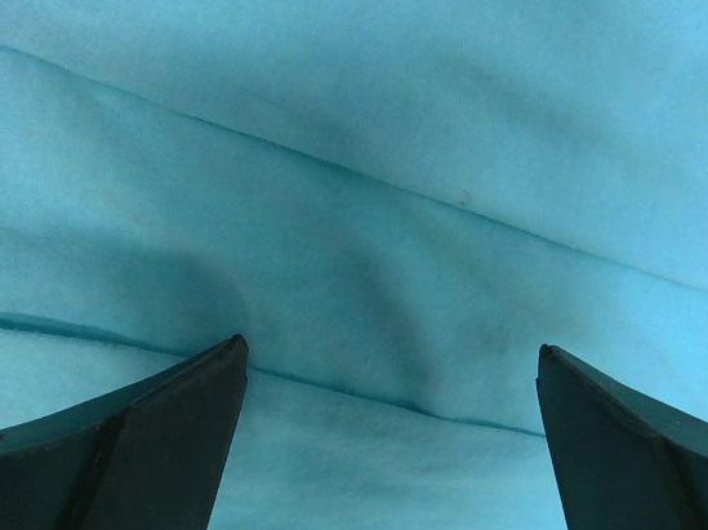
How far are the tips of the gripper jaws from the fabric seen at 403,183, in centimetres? Close to 5.0 centimetres.
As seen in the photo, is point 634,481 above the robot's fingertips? No.
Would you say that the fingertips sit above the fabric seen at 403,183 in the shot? No.
